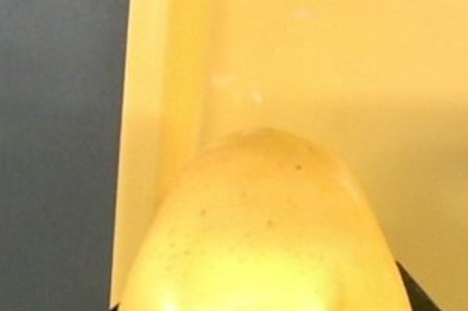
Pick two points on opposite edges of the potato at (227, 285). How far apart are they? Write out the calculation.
True size ≈ 5.9 cm
Opposite edges: (125, 285), (405, 285)
Size in pixels = 405 - 125 = 280 px
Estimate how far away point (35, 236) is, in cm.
25.8
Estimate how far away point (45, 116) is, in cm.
24.9
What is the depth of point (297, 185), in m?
0.126
